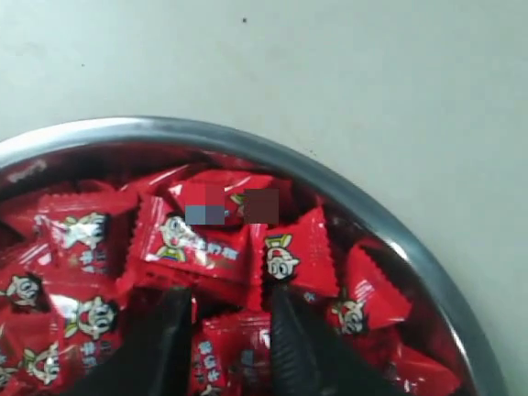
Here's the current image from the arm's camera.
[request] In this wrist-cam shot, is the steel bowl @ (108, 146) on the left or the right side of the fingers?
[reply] left
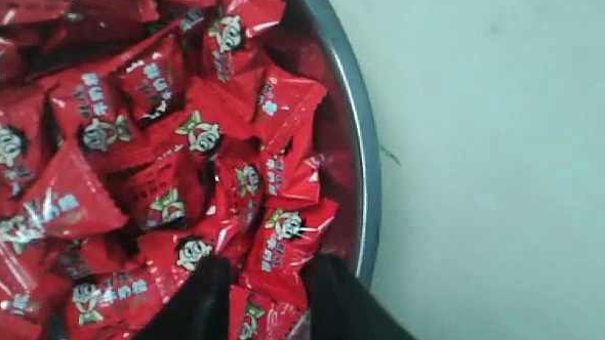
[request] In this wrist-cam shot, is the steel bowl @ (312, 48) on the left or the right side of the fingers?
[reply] right
